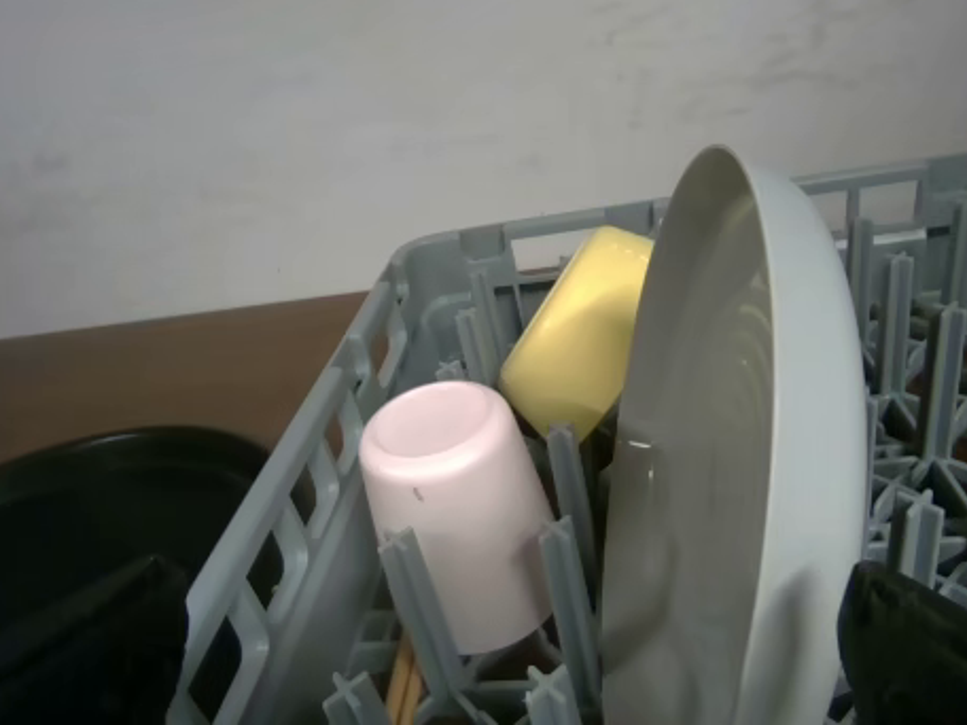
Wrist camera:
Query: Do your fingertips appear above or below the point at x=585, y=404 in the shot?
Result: Below
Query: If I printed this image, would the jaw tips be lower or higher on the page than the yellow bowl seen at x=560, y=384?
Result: Lower
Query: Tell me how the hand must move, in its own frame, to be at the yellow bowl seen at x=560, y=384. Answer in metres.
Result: Right: 0.021 m, down: 0.070 m and forward: 0.192 m
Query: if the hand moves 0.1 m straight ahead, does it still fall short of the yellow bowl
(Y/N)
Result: Y
